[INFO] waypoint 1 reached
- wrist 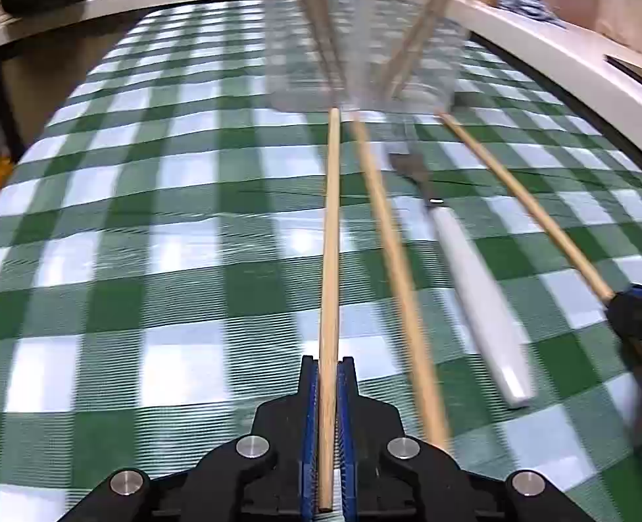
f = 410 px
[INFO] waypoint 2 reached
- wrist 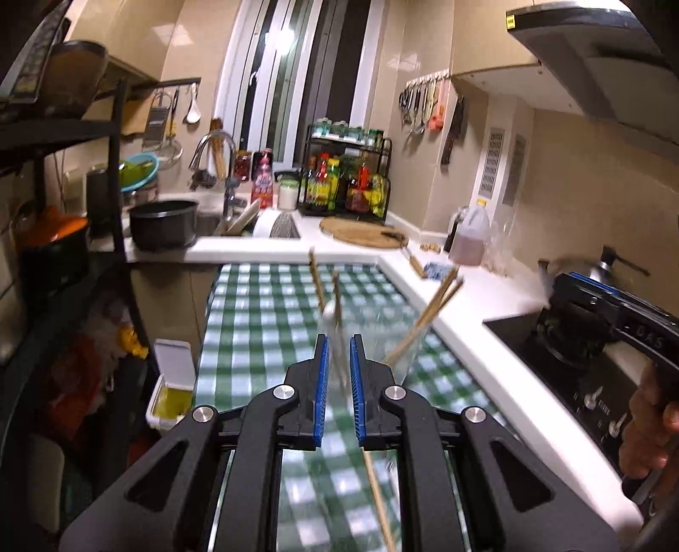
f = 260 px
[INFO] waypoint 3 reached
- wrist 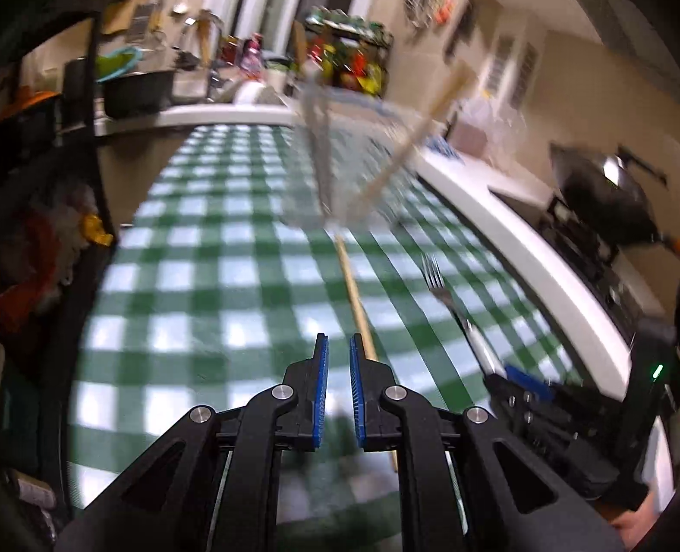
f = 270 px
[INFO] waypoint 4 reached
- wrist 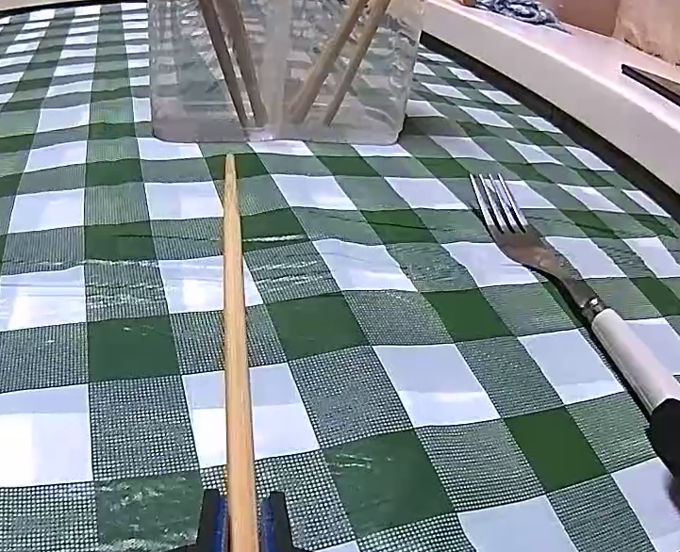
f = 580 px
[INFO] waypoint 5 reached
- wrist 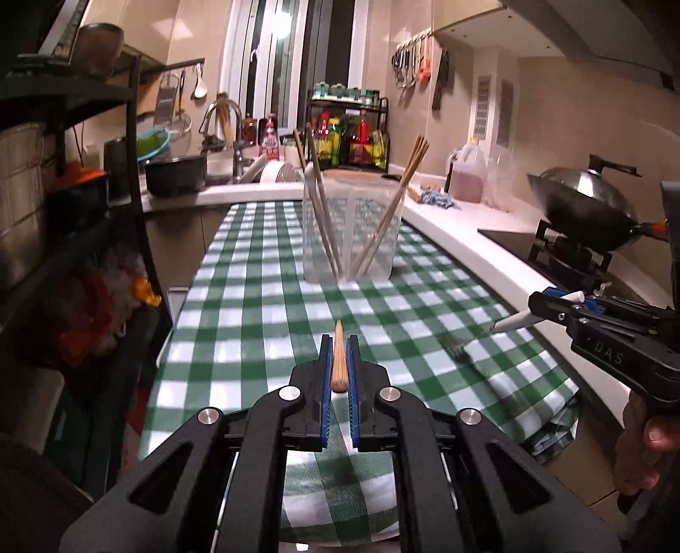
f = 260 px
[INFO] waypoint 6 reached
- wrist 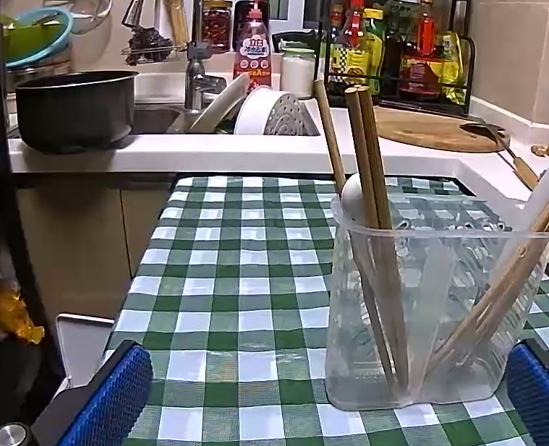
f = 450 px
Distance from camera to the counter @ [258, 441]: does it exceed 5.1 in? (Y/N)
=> Y
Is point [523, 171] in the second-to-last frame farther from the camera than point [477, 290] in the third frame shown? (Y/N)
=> Y
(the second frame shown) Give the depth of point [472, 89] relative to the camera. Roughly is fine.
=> 29 in
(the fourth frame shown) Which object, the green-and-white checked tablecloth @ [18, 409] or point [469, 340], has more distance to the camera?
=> Point [469, 340]
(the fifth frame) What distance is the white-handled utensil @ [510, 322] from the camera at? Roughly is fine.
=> 7 in
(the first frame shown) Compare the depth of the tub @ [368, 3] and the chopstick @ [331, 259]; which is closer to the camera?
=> The chopstick
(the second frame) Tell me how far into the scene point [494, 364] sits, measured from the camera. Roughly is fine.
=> 16 in
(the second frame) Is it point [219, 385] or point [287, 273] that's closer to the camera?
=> Point [219, 385]
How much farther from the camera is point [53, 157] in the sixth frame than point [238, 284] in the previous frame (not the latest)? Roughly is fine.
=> 13 in
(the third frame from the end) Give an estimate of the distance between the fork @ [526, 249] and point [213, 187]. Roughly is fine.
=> 6 in
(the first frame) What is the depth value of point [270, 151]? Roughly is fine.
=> 9 in
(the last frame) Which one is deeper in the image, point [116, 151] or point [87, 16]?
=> Point [87, 16]
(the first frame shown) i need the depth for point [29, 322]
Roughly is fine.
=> 5 in
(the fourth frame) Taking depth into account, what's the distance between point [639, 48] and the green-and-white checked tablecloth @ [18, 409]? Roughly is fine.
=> 38 in
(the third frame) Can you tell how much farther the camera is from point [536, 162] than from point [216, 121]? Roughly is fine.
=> 6 in
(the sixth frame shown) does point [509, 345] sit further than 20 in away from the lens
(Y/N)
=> N
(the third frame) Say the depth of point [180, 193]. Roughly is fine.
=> 12 in
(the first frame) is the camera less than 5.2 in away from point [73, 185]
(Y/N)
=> N
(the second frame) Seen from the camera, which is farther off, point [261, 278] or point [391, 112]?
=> Point [391, 112]
